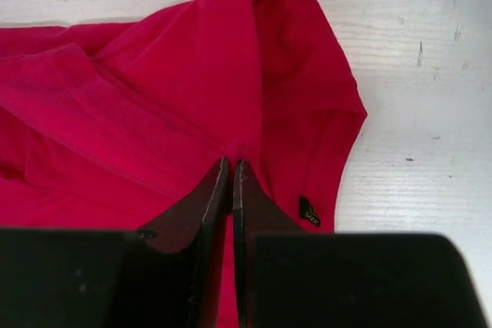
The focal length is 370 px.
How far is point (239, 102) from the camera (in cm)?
20.9
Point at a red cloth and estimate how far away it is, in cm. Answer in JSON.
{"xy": [85, 125], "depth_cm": 25.0}
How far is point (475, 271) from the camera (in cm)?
24.4
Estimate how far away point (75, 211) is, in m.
0.292
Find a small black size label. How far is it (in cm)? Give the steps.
Pixel: (307, 211)
Endpoints: (300, 201), (315, 226)
Apparent size = √((315 - 300)² + (226 - 201)²) = 29 px
True size ≈ 1.9 cm
Distance from the camera = focal length × true size / apparent size = 370 × 1.9 / 29 = 24.2 cm
